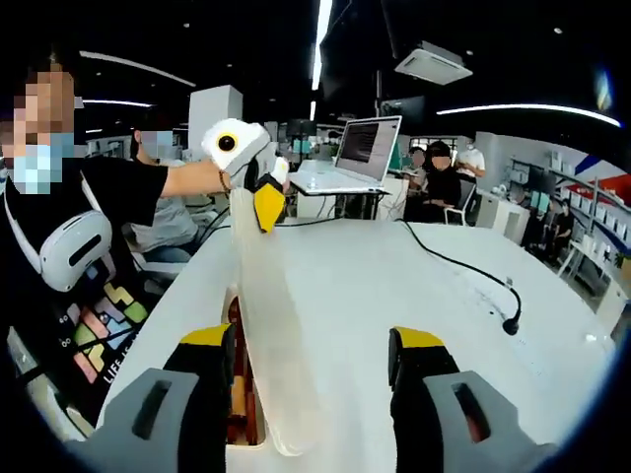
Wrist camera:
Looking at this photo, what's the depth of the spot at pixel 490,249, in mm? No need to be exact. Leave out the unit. 514
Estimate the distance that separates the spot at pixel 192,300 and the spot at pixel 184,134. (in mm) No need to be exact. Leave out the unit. 5259
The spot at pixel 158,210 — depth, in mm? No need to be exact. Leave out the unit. 690
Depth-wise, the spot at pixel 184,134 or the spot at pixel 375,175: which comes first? spot at pixel 375,175
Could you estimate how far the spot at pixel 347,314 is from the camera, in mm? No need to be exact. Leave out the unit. 282
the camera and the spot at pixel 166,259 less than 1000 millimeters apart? yes
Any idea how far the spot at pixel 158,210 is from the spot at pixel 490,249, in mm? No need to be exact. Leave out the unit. 1269
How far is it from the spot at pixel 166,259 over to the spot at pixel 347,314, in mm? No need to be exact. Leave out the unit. 805
